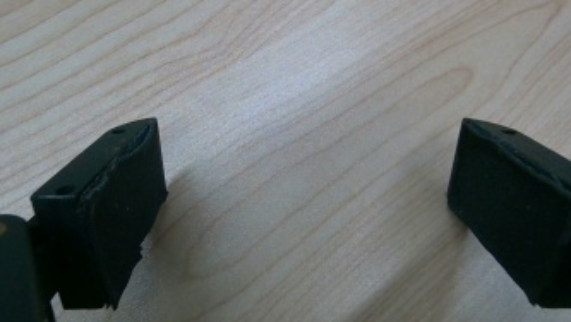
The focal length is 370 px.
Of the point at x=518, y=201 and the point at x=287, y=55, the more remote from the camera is the point at x=287, y=55.
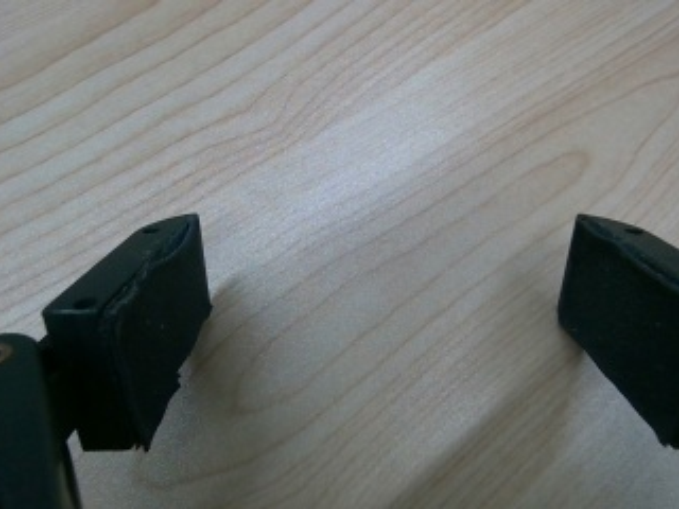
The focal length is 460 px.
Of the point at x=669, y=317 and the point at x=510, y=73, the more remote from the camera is the point at x=510, y=73.
